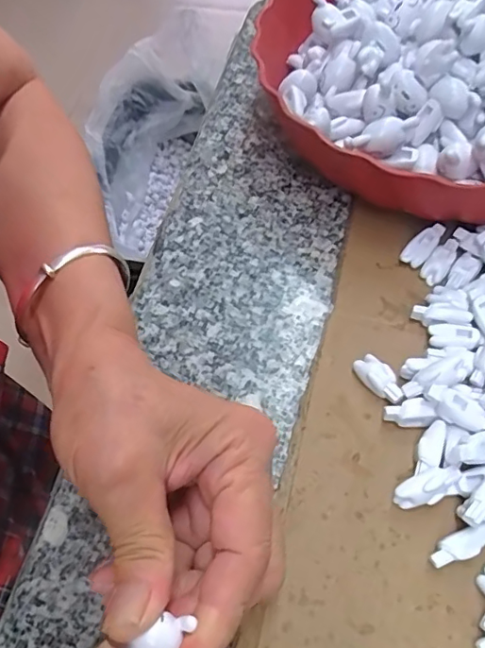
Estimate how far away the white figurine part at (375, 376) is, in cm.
25.5
